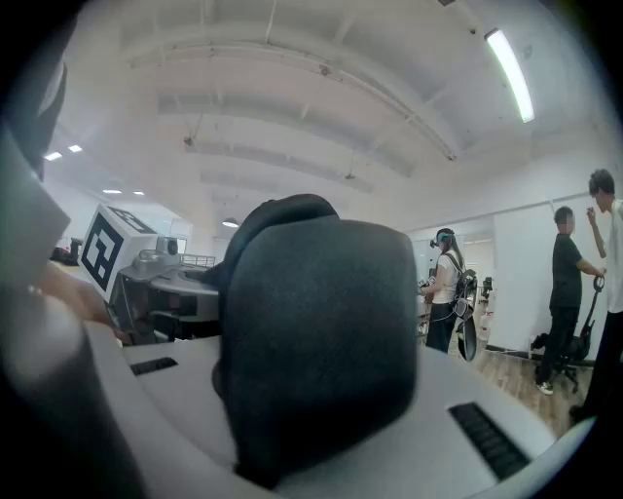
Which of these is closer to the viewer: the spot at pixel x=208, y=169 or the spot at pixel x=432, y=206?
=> spot at pixel x=432, y=206
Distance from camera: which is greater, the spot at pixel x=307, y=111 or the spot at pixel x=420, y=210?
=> spot at pixel x=420, y=210
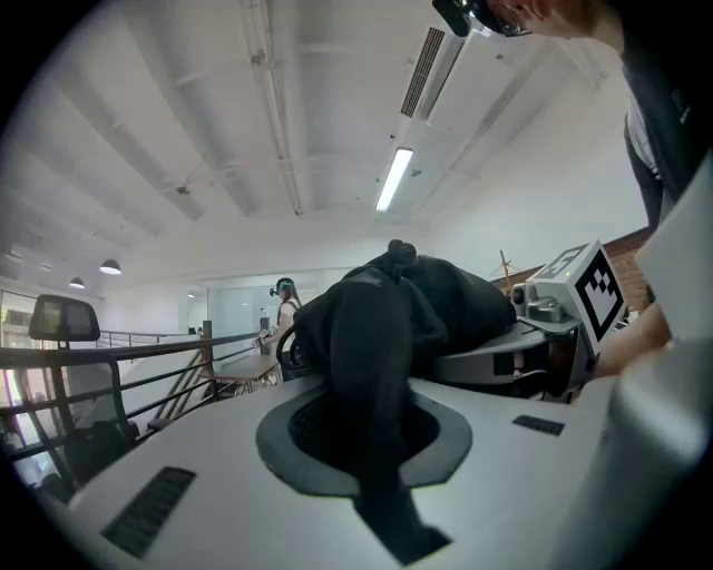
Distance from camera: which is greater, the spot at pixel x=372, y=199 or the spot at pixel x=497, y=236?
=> spot at pixel x=372, y=199
